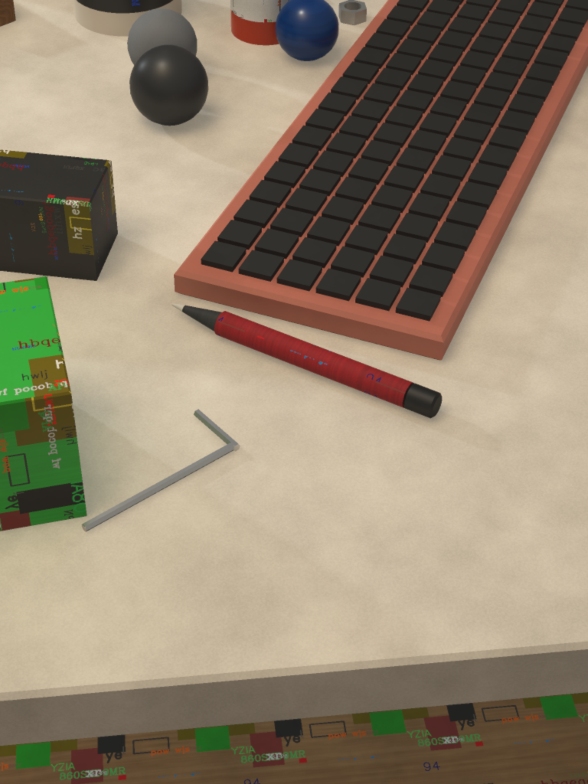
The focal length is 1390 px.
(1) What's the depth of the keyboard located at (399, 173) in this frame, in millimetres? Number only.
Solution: 698
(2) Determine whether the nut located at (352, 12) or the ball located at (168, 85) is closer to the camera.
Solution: ball
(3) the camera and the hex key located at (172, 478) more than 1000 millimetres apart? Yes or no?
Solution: no
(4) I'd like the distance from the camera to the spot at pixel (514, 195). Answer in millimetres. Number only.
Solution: 690
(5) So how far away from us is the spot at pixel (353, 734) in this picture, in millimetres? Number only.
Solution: 1556
